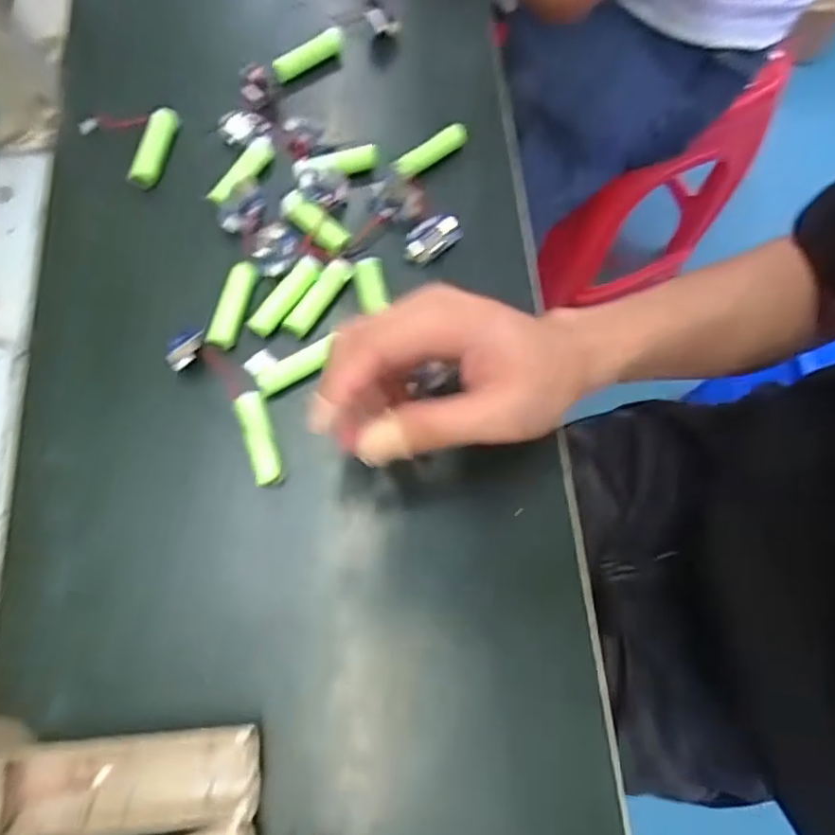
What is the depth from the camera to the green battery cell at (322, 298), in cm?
35.0
